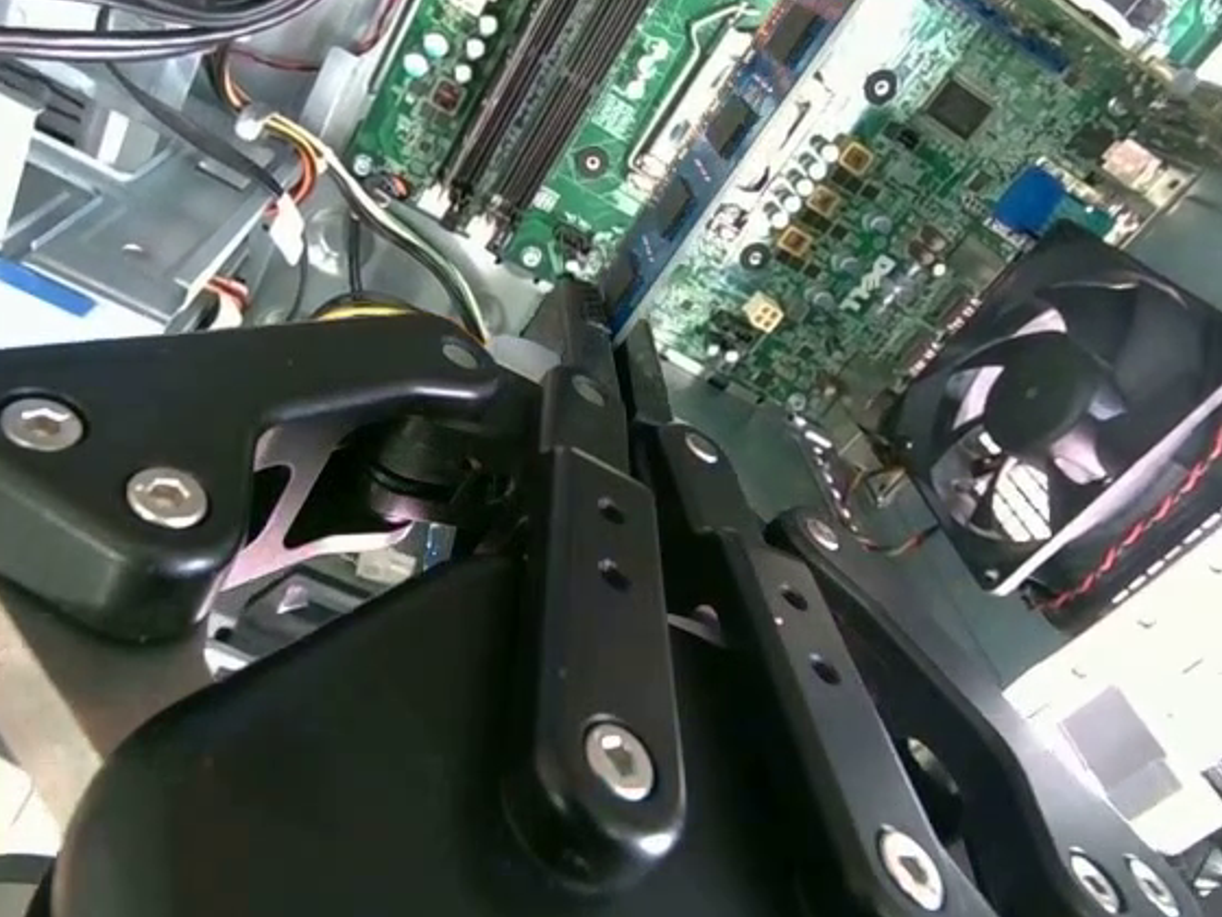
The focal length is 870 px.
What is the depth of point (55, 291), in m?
0.185
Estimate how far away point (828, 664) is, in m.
0.087
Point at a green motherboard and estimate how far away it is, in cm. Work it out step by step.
Pixel: (830, 125)
Edges: (352, 153), (1151, 153)
Size in the image = 1151 − 352 = 799 px
True size ≈ 28.0 cm
Depth = focal length × true size / size in the image = 870 × 28.0 / 799 = 30.5 cm
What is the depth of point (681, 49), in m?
0.300
